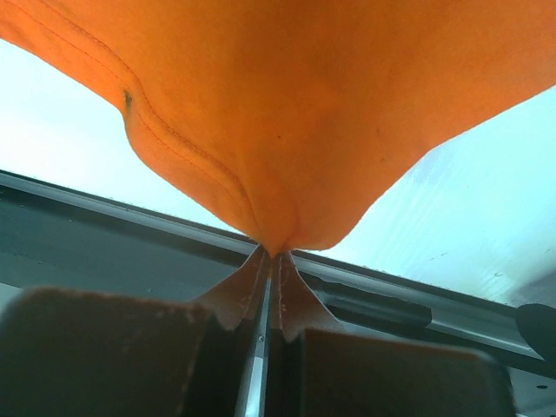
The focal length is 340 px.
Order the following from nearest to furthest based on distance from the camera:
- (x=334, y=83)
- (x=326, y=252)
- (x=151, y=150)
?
(x=334, y=83) → (x=151, y=150) → (x=326, y=252)

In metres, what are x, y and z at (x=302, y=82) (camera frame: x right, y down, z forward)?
(0.005, -0.040, 0.111)

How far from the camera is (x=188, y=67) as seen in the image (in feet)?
0.380

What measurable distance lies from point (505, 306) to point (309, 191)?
0.133 meters

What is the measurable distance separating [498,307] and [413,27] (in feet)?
0.524

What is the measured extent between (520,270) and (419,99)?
4.36 inches

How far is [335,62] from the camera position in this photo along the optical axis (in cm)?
10.5

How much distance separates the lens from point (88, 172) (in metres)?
0.161

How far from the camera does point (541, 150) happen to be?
0.120m

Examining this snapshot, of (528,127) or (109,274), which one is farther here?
(109,274)

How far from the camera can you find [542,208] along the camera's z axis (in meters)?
0.137

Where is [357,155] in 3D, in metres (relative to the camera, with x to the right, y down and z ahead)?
(0.026, -0.018, 0.125)

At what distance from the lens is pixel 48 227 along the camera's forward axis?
0.627 ft

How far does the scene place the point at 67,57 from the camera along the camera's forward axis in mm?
121

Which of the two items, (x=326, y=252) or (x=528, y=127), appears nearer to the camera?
(x=528, y=127)

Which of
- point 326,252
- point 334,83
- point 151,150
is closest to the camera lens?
point 334,83

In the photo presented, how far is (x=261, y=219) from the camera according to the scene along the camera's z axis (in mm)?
138

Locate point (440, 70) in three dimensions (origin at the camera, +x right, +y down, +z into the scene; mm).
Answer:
(46, -40, 101)

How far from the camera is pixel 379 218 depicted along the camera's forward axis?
154 millimetres

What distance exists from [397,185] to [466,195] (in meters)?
0.029

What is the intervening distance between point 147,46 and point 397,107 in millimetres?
86

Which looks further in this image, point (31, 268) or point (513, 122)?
point (31, 268)
